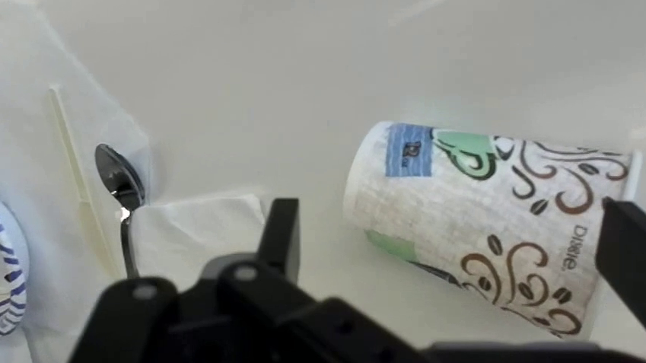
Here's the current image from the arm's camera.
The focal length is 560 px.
> What depth would a depth sensor at the camera report for the point at (315, 339)? Tell me briefly.
8.9 centimetres from the camera.
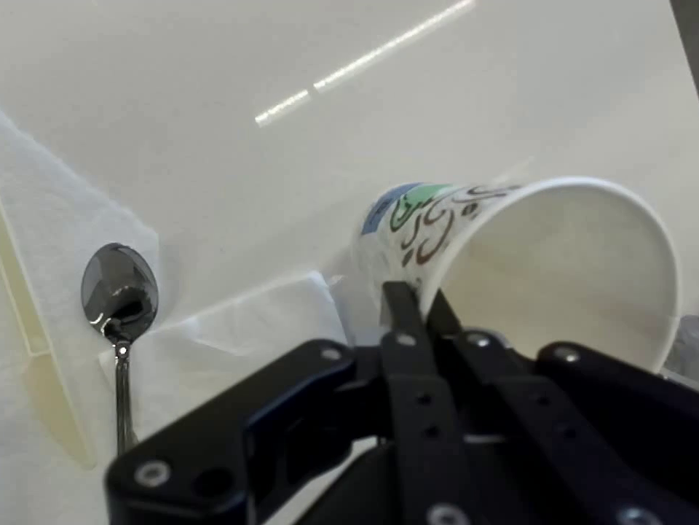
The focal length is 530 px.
> What depth would a depth sensor at the camera report for the point at (380, 165)? Tell me briefly.
28.8 centimetres from the camera.
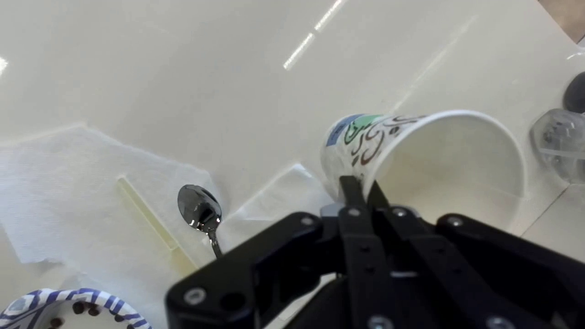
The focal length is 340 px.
> What depth would a depth sensor at the camera report for the point at (262, 66)? Tell me briefly.
29.6 centimetres from the camera.
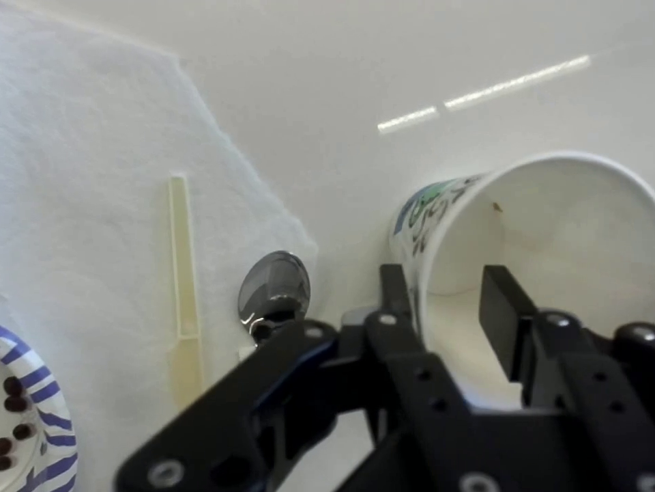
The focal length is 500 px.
> What depth would a depth sensor at the camera report for the point at (193, 101)? Tell me briefly.
24.1 centimetres from the camera.
